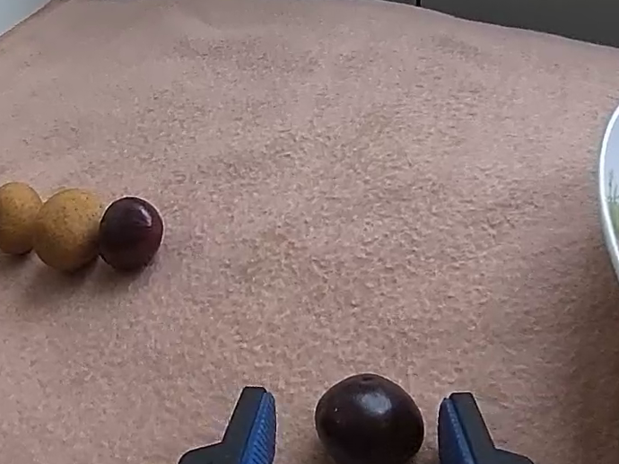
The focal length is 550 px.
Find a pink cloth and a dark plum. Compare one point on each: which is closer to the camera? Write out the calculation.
Pink cloth: pixel (370, 183), depth ~ 18.5 cm
Dark plum: pixel (370, 422), depth ~ 11.5 cm
Comparison: 11.5 < 18.5
Closer: dark plum
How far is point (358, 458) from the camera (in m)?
0.115
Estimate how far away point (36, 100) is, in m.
0.266
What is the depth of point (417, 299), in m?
0.155
